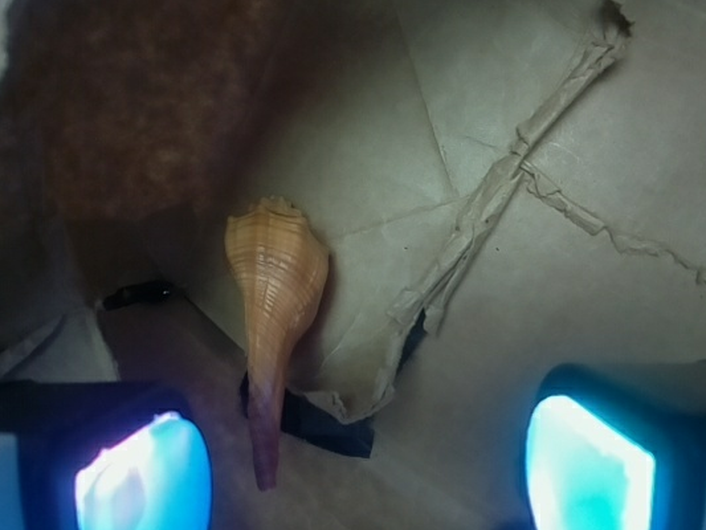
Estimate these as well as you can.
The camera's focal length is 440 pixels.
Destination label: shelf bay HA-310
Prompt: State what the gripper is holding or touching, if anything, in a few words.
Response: Nothing, as far as can be seen

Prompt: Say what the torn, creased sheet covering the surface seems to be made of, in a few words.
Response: Brownish paper

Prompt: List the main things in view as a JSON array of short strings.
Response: ["orange-brown spiral seashell", "torn, creased paper", "dark reddish-brown blurry object", "two gripper fingertips glowing blue"]

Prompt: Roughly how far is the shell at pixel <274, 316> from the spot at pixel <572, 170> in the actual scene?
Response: About 9 cm, straight-line.

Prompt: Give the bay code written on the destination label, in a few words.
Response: HA-310

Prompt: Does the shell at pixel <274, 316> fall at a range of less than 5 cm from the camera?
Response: No.

